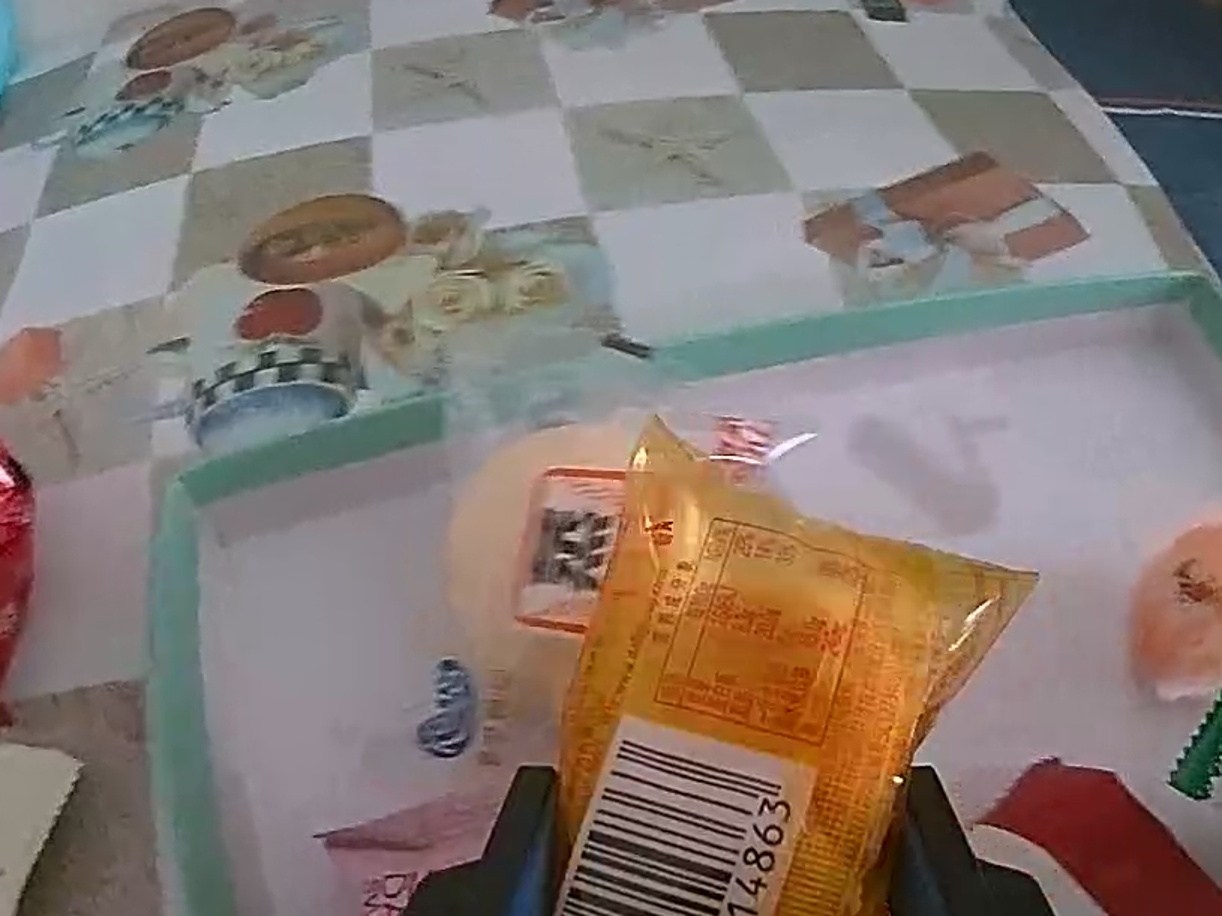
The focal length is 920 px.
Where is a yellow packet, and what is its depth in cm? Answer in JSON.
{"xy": [766, 660], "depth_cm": 11.3}
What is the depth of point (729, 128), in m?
0.29
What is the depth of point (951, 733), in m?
0.20
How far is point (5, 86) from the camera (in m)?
0.29
